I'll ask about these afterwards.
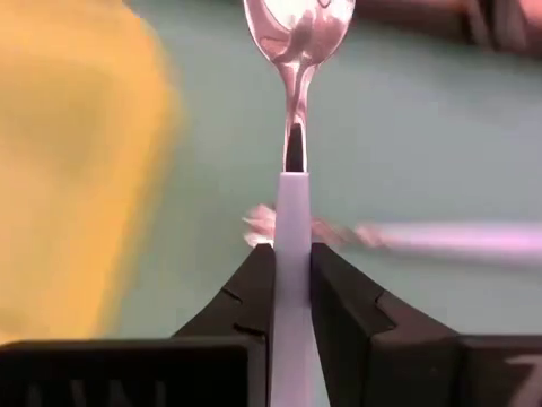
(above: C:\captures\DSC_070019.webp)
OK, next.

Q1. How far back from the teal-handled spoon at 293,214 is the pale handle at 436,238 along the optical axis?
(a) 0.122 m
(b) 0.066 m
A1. (a)

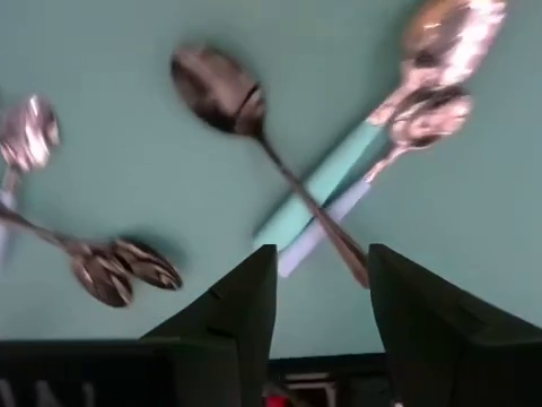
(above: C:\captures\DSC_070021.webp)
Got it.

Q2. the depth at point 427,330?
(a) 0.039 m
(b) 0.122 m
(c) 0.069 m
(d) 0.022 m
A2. (c)

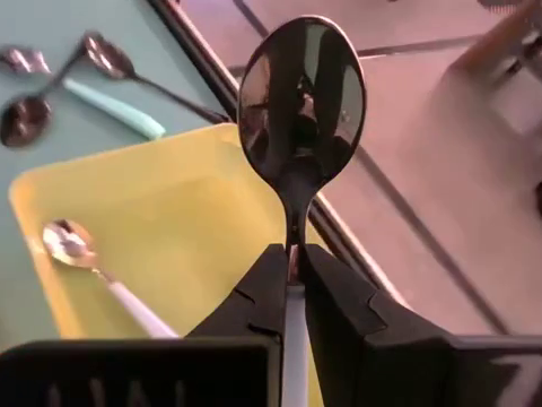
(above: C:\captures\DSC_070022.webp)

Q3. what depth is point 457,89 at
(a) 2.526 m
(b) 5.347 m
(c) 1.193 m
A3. (a)

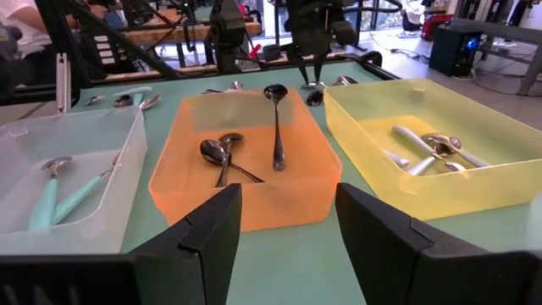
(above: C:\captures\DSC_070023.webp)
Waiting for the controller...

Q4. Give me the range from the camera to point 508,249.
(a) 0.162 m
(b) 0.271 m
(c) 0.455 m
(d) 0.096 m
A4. (b)

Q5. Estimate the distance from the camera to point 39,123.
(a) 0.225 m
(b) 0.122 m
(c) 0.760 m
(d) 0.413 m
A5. (d)

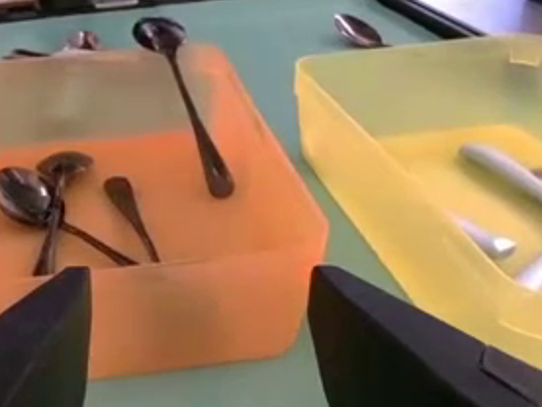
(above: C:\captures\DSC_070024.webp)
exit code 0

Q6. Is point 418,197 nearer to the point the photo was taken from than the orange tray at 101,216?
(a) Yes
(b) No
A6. (a)

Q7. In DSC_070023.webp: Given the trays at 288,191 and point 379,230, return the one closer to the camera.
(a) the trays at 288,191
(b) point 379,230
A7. (b)

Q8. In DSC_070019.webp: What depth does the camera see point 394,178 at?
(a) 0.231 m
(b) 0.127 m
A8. (a)

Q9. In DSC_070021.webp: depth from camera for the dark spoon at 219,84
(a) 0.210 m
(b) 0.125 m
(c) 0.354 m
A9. (a)

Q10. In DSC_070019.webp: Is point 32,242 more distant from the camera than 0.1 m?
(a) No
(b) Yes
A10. (b)

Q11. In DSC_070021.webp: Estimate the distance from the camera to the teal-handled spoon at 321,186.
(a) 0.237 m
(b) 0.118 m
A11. (a)

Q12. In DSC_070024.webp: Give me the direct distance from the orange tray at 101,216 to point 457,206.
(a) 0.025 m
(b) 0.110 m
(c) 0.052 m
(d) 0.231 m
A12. (d)

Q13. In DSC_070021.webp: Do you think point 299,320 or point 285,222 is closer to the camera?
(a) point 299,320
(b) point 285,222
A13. (b)

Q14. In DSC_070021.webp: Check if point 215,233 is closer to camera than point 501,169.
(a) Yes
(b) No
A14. (b)

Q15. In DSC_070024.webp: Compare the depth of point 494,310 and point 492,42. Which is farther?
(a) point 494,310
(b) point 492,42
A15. (b)

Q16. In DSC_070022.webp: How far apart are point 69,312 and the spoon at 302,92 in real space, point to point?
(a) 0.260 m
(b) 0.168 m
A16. (a)

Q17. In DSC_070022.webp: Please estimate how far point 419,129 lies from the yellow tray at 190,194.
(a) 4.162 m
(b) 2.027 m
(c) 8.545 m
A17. (b)

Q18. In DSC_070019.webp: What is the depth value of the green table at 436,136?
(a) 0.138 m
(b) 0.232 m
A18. (b)

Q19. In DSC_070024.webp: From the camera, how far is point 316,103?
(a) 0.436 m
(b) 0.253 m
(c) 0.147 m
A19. (a)

